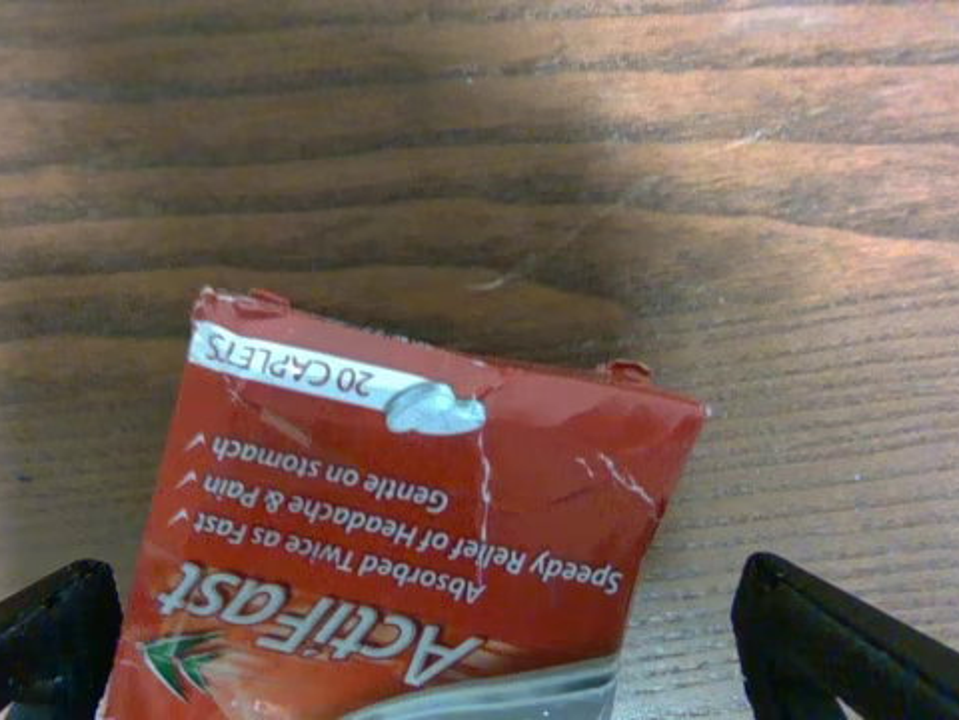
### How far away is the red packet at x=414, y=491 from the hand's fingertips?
Right now, the red packet at x=414, y=491 is 23 mm from the gripper tips.

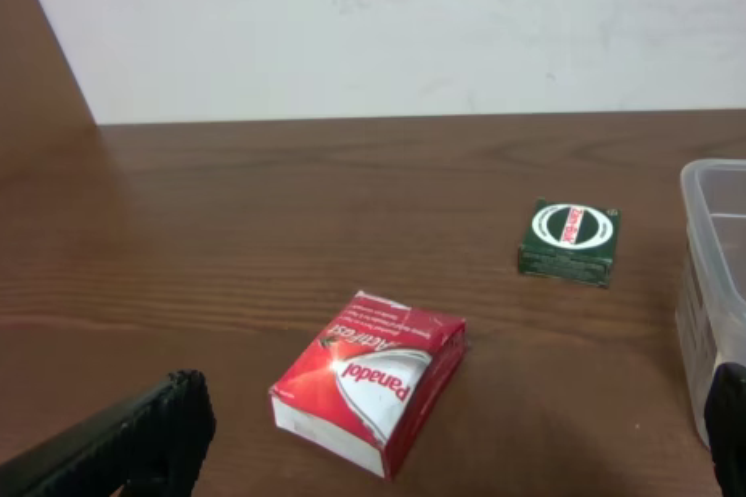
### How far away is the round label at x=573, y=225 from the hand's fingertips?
Right now, the round label at x=573, y=225 is 289 mm from the gripper tips.

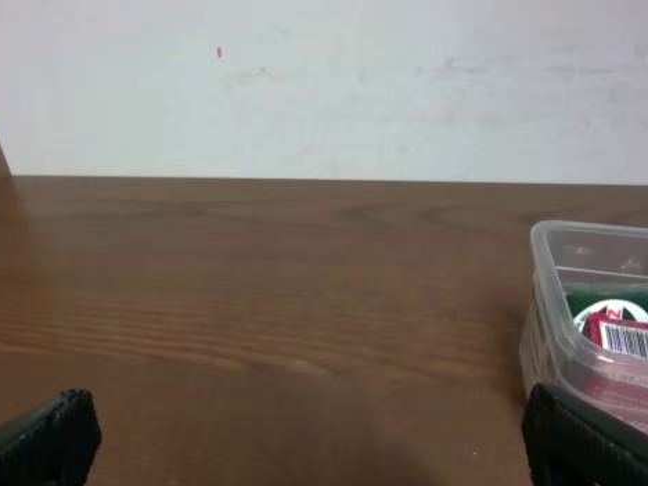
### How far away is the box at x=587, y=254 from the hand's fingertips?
Right now, the box at x=587, y=254 is 281 mm from the gripper tips.

